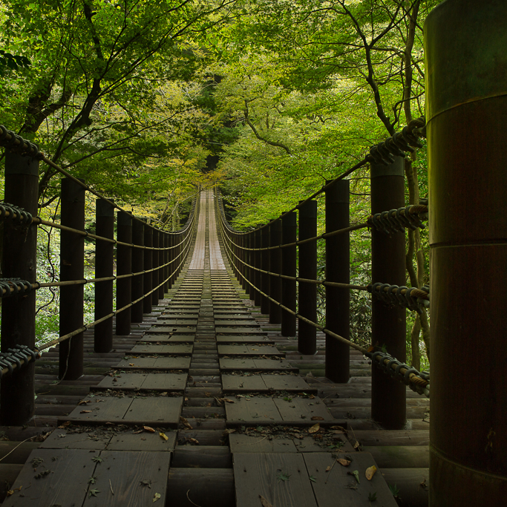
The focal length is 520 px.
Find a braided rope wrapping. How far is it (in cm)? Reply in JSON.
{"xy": [5, 362], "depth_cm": 182.4}
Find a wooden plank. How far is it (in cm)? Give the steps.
Position in the image: (143, 442)
Edge pixels: (108, 444), (175, 440)
Span in the image = sqrt((175 - 108)^2 + (444 - 440)^2) = 67 px
True span ≈ 24.8 cm
Depth = focal length * true span / span in the image = 520 * 24.8 / 67 = 192.5 cm
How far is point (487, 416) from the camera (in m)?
1.174
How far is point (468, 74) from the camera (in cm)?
119.3
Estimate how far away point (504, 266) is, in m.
1.148
